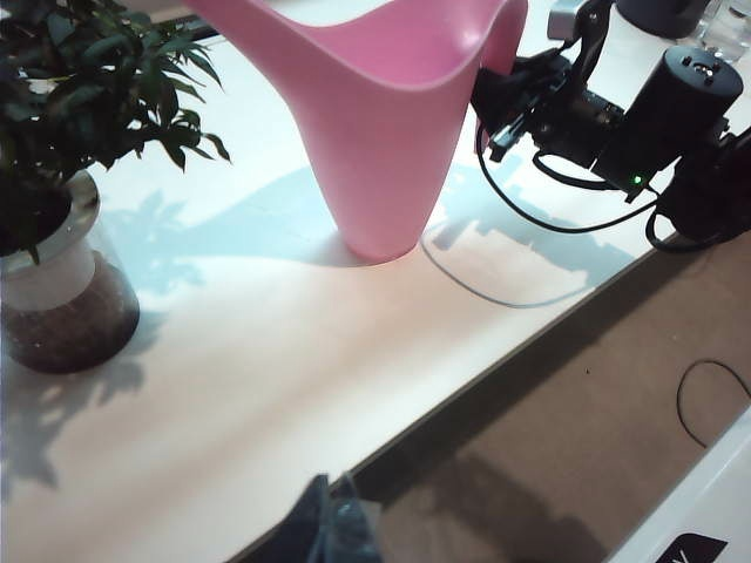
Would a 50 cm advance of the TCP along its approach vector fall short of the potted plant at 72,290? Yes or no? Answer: No
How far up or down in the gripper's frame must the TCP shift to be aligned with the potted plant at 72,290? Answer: Down 10.9 cm
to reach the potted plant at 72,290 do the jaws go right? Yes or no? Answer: No
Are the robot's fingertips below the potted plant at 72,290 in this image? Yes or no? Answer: Yes
